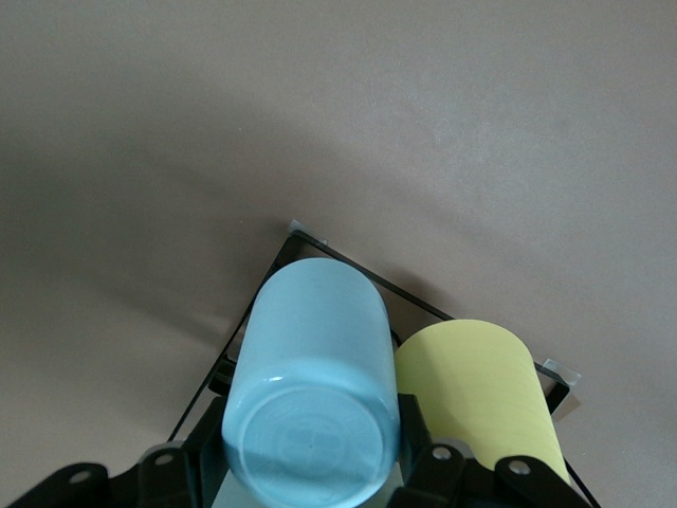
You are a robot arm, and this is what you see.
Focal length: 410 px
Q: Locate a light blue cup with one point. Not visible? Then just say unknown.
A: (x=313, y=359)
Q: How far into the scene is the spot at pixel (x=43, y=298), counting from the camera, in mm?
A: 283 millimeters
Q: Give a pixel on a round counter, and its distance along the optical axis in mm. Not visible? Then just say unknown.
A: unknown
